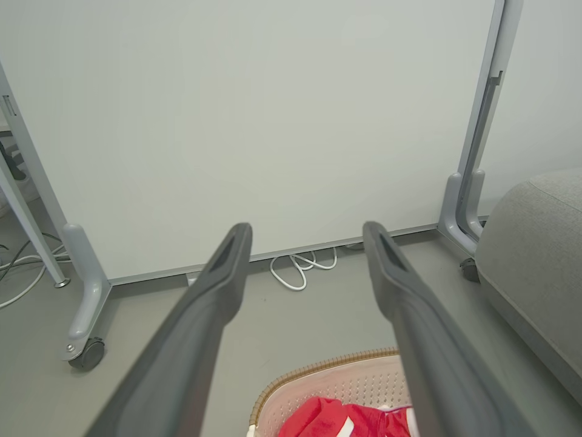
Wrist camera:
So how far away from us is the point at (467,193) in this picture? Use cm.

83.0

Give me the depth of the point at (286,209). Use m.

0.750

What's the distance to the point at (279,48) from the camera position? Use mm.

563

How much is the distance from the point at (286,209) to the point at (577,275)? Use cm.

57.3

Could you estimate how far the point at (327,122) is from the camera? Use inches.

25.7

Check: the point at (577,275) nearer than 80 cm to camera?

Yes.

